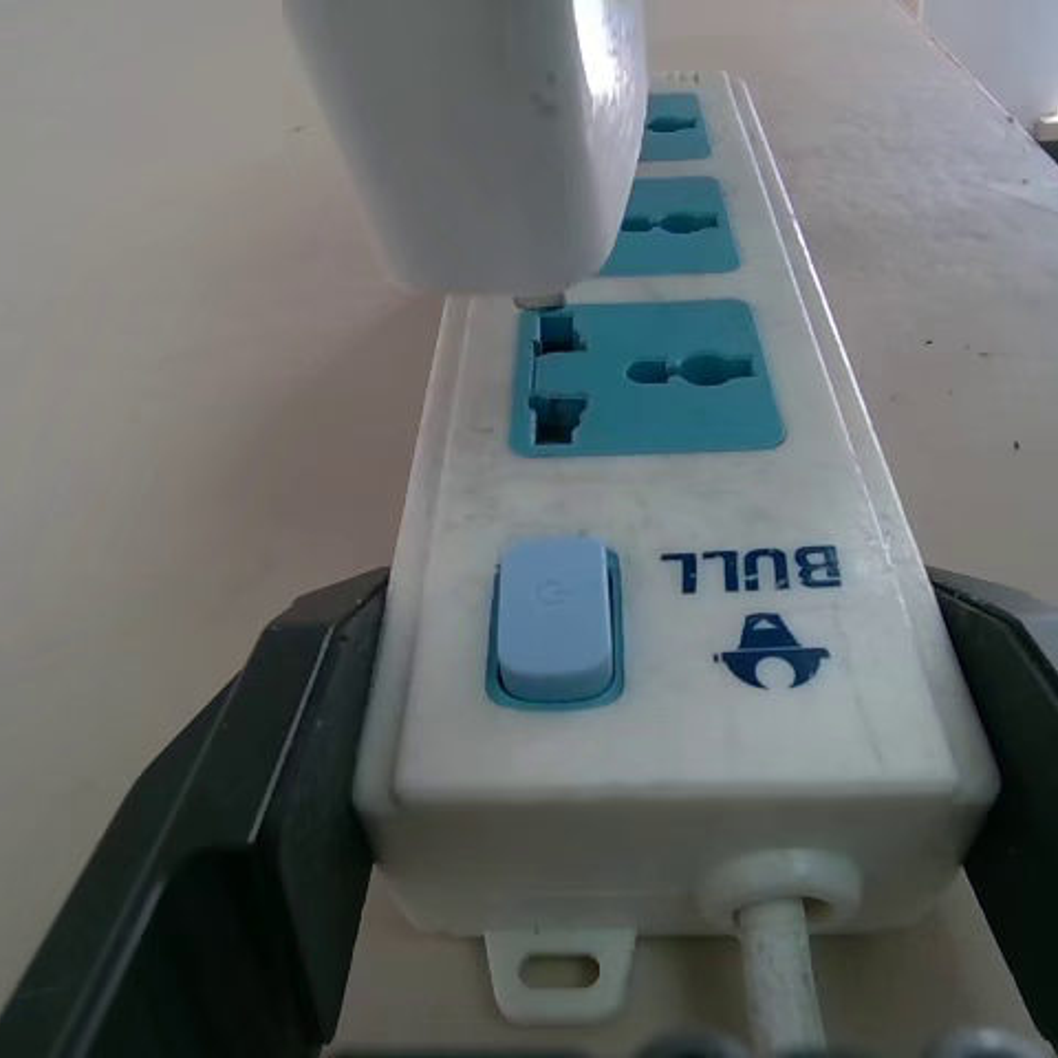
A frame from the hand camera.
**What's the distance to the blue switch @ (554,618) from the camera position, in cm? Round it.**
8 cm

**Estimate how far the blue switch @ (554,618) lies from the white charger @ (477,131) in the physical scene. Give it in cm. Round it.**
4 cm

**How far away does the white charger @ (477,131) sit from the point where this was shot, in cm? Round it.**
7 cm

